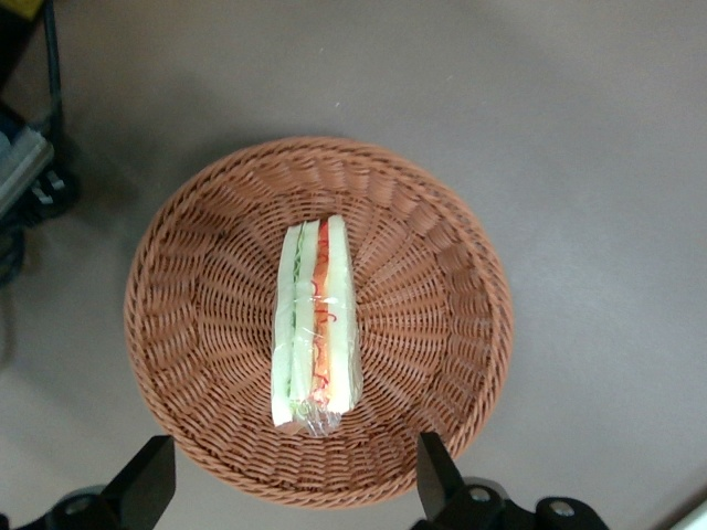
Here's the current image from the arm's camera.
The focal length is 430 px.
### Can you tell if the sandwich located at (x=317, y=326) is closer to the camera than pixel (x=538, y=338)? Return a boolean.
True

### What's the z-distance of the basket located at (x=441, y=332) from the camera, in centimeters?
I'd say 36.3cm.

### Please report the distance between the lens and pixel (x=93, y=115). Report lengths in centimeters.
It's roughly 35.1cm from the lens.

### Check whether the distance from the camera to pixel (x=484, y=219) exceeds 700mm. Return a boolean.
False

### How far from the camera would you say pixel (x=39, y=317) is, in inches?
The depth is 15.2in.

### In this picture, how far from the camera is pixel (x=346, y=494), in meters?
Somewhere near 0.343m.

